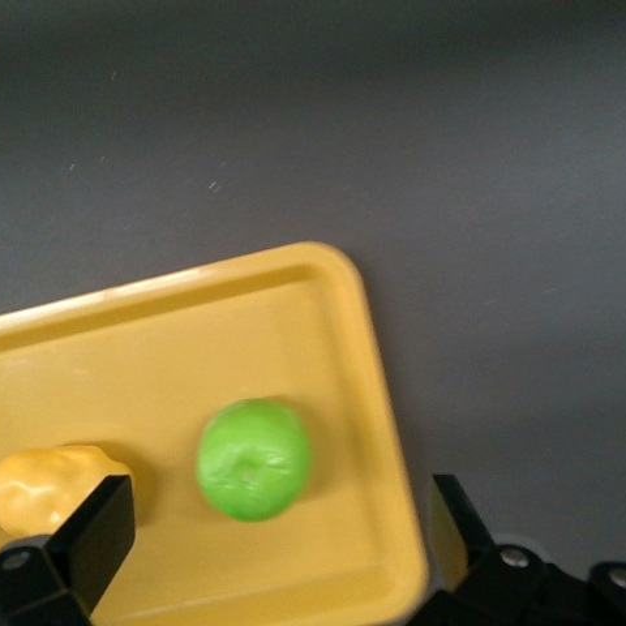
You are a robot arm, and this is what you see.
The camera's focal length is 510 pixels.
### Jaw opening for the apple? Reply in plain English.
It's about 67mm across.

### What is the distance between the camera and the apple? Reply in plain English.
Estimated at 295mm.

### Can you tell me which is farther away, the tray or the potato? Reply in plain English.
I think the tray.

